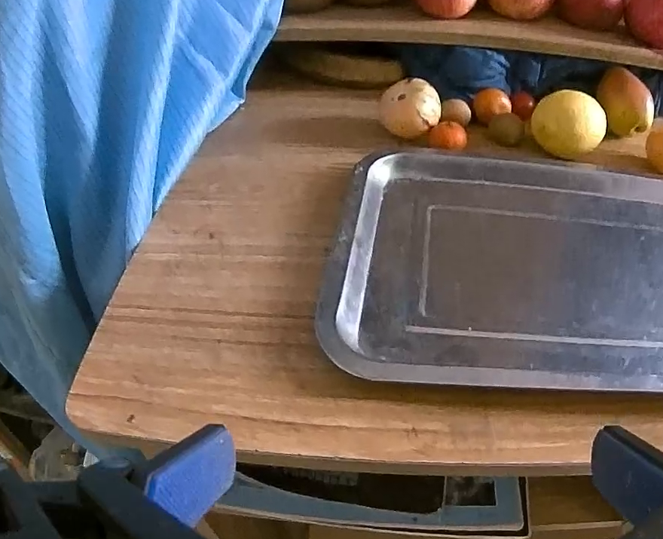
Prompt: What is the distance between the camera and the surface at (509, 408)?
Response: 25.8 centimetres

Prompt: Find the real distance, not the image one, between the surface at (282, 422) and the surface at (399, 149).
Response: 22.9 centimetres

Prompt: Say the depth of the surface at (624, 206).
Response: 37.0 centimetres

